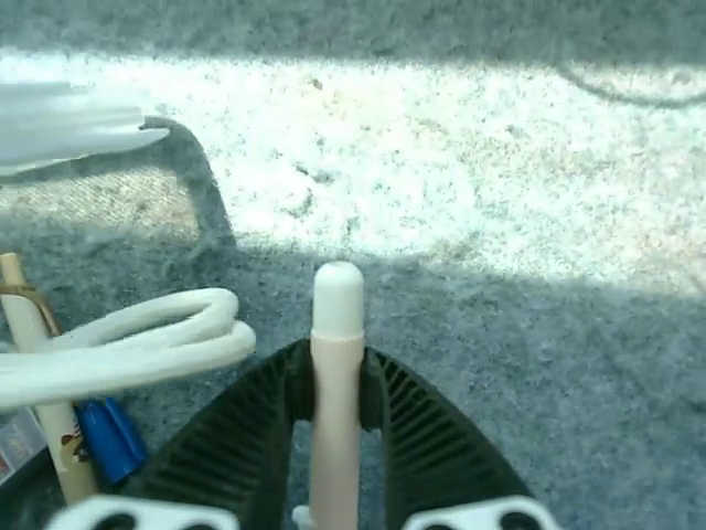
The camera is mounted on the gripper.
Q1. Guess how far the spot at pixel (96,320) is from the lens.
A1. Seen from the camera, the spot at pixel (96,320) lies at a depth of 18.9 cm.

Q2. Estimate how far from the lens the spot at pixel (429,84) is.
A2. The camera sees the spot at pixel (429,84) at a depth of 18.8 cm.

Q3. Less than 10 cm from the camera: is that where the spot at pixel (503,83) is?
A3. No

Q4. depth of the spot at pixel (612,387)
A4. The range from the camera to the spot at pixel (612,387) is 16.8 cm.

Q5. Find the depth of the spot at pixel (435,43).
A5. The range from the camera to the spot at pixel (435,43) is 18.9 cm.

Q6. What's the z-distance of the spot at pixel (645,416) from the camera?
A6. Measured from the camera, the spot at pixel (645,416) is 16.6 cm away.

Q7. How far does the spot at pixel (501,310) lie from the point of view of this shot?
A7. Measured from the camera, the spot at pixel (501,310) is 17.5 cm away.

